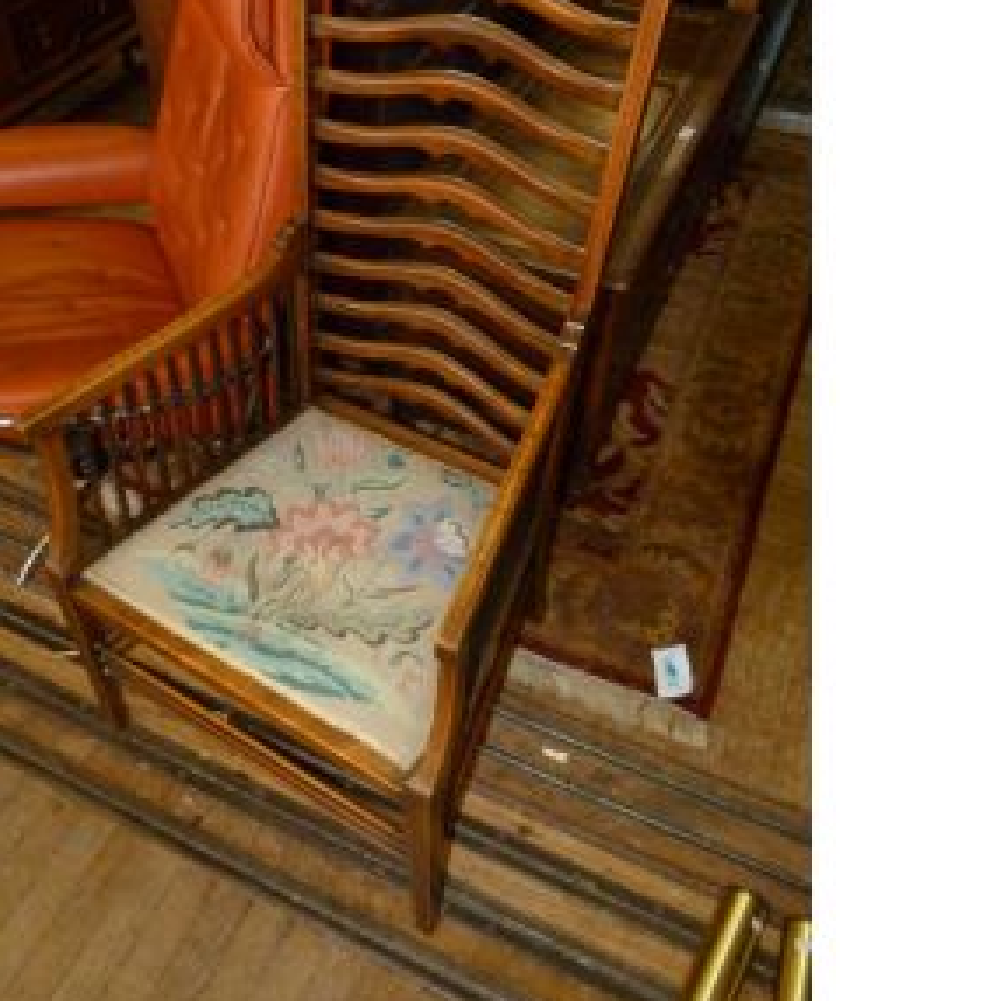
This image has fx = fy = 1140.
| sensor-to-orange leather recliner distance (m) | 1.77 |
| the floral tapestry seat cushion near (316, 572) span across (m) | 0.40 |
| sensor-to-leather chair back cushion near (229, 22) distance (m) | 1.48 |
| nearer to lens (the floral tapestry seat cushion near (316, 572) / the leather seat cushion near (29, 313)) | floral tapestry seat cushion |
